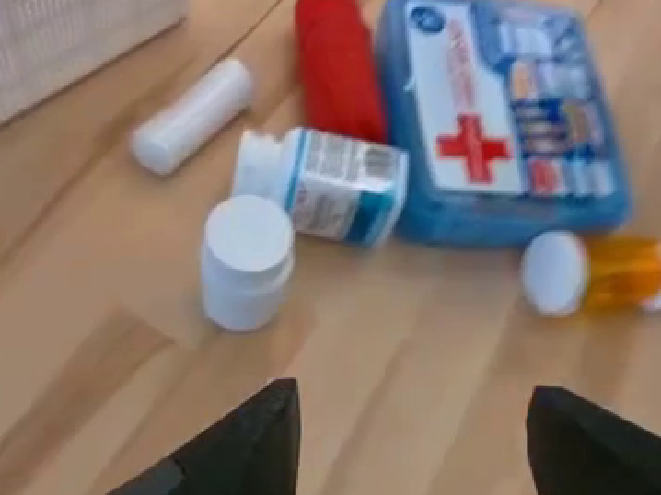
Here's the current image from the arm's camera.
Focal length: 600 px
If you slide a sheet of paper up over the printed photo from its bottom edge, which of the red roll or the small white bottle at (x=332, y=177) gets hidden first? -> The small white bottle
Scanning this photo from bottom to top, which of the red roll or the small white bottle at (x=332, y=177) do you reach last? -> The red roll
